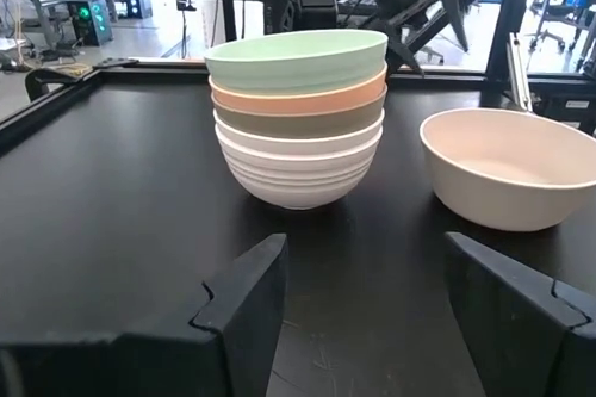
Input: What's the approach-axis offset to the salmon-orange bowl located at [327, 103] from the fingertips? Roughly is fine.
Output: Only counting the approach direction, the salmon-orange bowl located at [327, 103] is forward of the fingertip plane by 20 cm.
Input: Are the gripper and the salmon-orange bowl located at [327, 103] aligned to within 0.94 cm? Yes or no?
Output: no
